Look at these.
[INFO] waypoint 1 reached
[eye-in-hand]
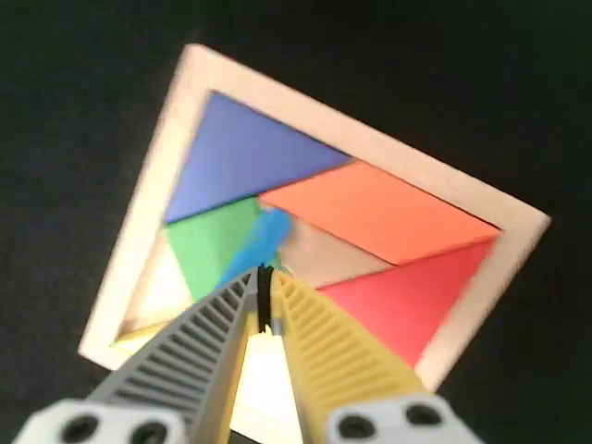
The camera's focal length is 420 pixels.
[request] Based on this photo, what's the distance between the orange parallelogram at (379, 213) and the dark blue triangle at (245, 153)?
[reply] 1.9 inches
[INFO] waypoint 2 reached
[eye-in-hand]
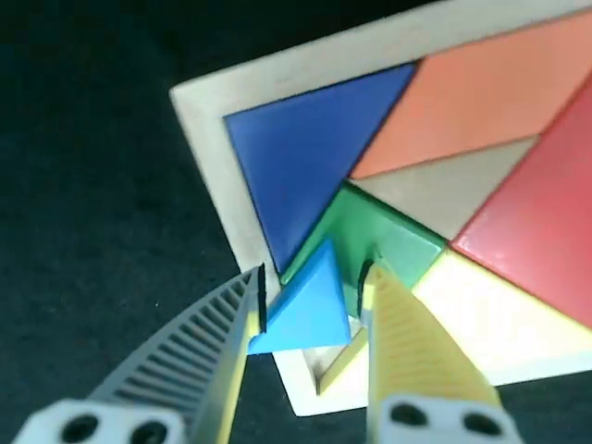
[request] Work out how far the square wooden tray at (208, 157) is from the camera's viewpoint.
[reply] 4.4 inches
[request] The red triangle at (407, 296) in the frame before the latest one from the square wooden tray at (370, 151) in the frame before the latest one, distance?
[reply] 2.0 inches
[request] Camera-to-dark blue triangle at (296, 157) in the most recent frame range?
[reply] 4.4 inches
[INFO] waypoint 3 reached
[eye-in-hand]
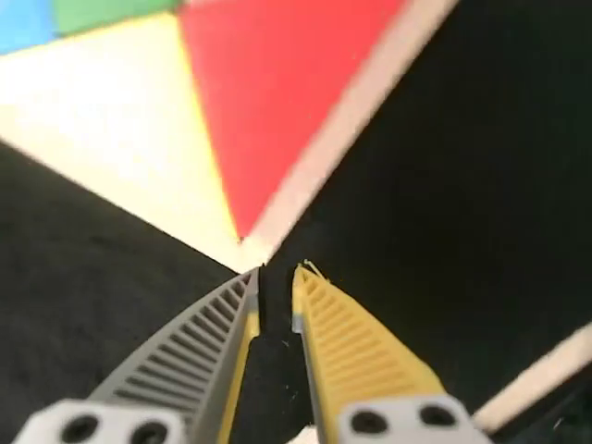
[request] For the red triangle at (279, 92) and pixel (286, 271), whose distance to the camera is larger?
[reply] pixel (286, 271)
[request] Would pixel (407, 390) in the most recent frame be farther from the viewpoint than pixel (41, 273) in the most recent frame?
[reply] no
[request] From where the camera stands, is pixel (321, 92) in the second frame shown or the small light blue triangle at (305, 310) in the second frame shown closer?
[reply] pixel (321, 92) in the second frame shown
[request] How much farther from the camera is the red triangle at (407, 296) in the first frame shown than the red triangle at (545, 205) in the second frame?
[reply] 1.1 inches
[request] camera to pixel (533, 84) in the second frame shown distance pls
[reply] 4.0 inches
